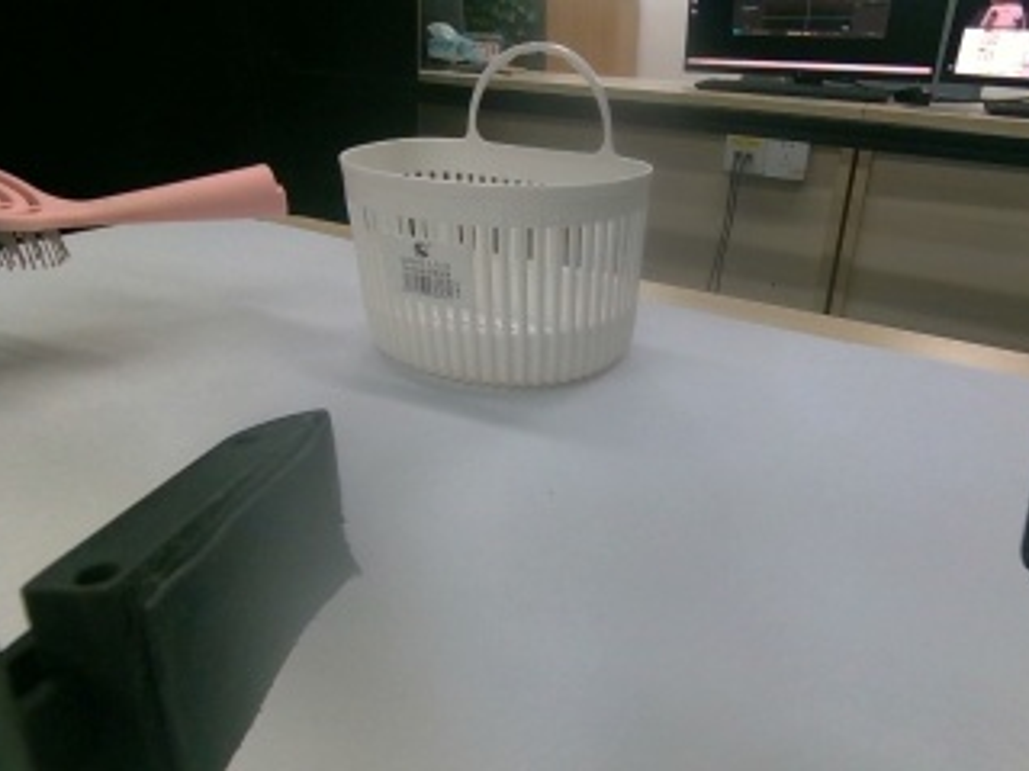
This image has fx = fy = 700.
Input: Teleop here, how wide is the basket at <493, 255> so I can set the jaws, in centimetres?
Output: 14.4 centimetres.
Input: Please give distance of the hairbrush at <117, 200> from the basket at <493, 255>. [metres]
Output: 0.200 metres.
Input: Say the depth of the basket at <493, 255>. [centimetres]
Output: 31.1 centimetres.
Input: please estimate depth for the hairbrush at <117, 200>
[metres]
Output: 0.345 metres.
